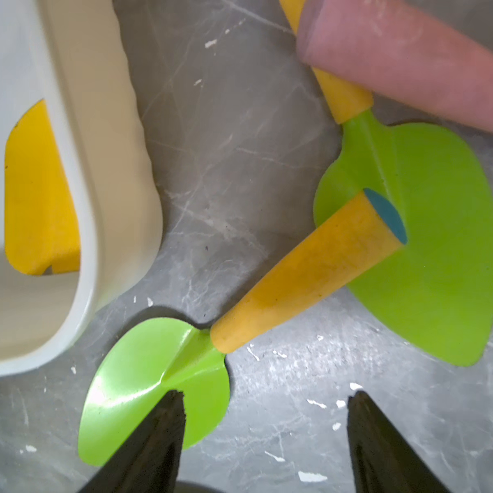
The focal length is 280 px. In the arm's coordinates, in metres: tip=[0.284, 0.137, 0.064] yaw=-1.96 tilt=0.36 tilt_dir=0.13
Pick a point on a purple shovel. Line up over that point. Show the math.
Purple shovel: pixel (380, 43)
Going straight down, the gripper lands at: (277, 329)
Error right in the image: about 0.035 m
Error up in the image: about 0.110 m
Image right, in the arm's axes = (cos(yaw), sin(yaw)) = (cos(-1.96), sin(-1.96)) = (-0.379, -0.925)
Image up, in the arm's axes = (-sin(yaw), cos(yaw)) = (0.925, -0.379)
Move = error right * image right + error up * image up = 0.035 * (-0.379, -0.925) + 0.110 * (0.925, -0.379) = (0.088, -0.074) m
Goal = tip + move = (0.284, 0.137) + (0.088, -0.074) = (0.372, 0.063) m
Distance to move = sqrt(0.088^2 + (-0.074)^2) = 0.115 m
Lined up to begin with (within 0.02 m)? 0.115 >= 0.02, so no
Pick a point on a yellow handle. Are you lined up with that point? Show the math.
Yellow handle: pixel (352, 242)
Going straight down, the gripper lands at: (277, 329)
Error right in the image: about 0.031 m
Error up in the image: about 0.051 m
Image right, in the arm's axes = (cos(yaw), sin(yaw)) = (cos(-1.96), sin(-1.96)) = (-0.379, -0.925)
Image up, in the arm's axes = (-sin(yaw), cos(yaw)) = (0.925, -0.379)
Move = error right * image right + error up * image up = 0.031 * (-0.379, -0.925) + 0.051 * (0.925, -0.379) = (0.035, -0.048) m
Goal = tip + move = (0.284, 0.137) + (0.035, -0.048) = (0.319, 0.089) m
Distance to move = sqrt(0.035^2 + (-0.048)^2) = 0.059 m
Lined up (within 0.02 m)? 0.059 >= 0.02, so no
